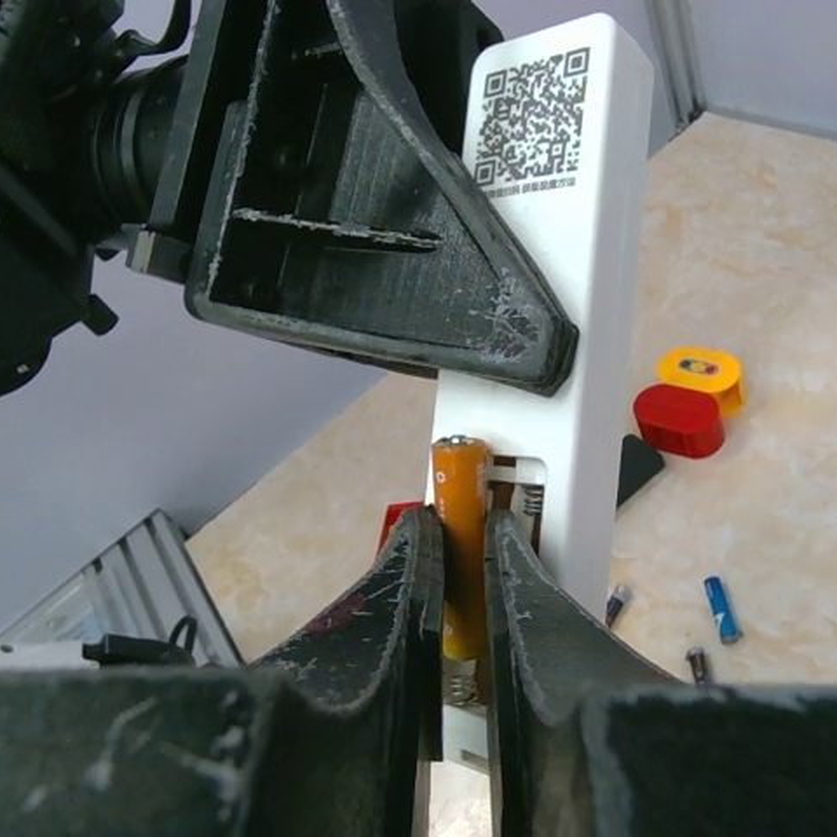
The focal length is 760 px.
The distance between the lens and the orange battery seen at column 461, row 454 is 5.4 inches.
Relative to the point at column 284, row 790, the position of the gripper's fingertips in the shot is higher.
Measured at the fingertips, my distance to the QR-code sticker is 2.9 inches.
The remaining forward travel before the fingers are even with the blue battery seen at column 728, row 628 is 4.6 inches.
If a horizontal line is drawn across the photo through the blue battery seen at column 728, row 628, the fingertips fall above it.
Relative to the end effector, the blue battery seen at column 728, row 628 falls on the right.
